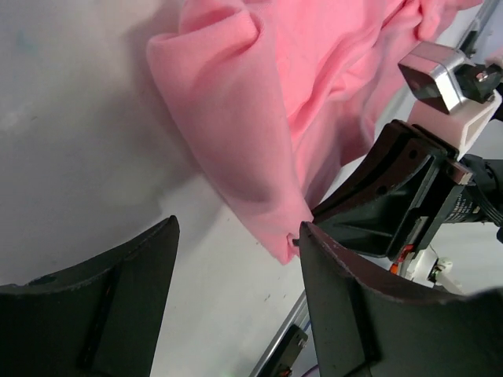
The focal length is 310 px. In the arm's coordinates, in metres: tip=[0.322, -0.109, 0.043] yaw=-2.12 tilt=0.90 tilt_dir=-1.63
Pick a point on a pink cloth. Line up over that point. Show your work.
Pink cloth: pixel (277, 88)
Where the gripper would land: (189, 199)
Offset right in the picture: about 0.011 m
Offset up in the picture: about 0.065 m
Picture right, in the arm's axes = (cos(yaw), sin(yaw)) = (cos(-2.12), sin(-2.12)) = (-0.522, -0.853)
Picture up, in the arm's axes = (-sin(yaw), cos(yaw)) = (0.853, -0.522)
Move = offset right * picture right + offset up * picture up = 0.011 * (-0.522, -0.853) + 0.065 * (0.853, -0.522) = (0.050, -0.043) m
New position = tip + move = (0.322, -0.109) + (0.050, -0.043) = (0.372, -0.152) m
Distance to move = sqrt(0.050^2 + (-0.043)^2) = 0.066 m
Already lined up (within 0.02 m)? 0.066 >= 0.02, so no
